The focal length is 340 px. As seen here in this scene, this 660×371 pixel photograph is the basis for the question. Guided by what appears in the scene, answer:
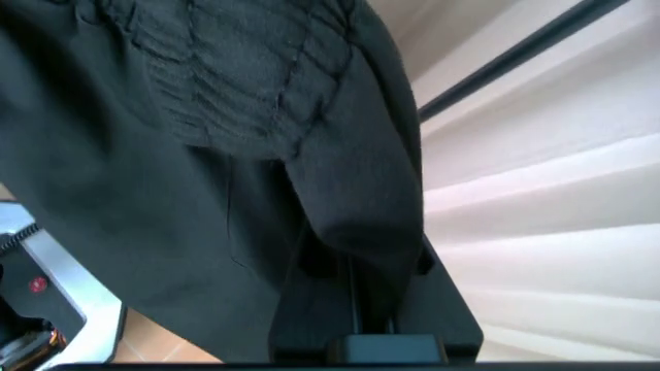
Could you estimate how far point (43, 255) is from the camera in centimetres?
71.2

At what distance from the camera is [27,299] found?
0.681 m

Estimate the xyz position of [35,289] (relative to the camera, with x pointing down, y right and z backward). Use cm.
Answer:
(21.8, -61.5, -68.9)

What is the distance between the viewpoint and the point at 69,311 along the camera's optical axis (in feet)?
2.306

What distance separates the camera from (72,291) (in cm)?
71.4

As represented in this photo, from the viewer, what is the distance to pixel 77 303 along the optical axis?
711mm

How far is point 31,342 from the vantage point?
711mm

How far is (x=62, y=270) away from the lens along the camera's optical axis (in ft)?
2.354

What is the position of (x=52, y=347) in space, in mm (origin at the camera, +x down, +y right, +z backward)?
(366, -620, -737)

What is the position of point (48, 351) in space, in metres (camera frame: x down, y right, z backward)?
(0.374, -0.625, -0.735)

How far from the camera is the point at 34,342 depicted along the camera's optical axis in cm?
71.6

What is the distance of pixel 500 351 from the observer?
1.225 metres
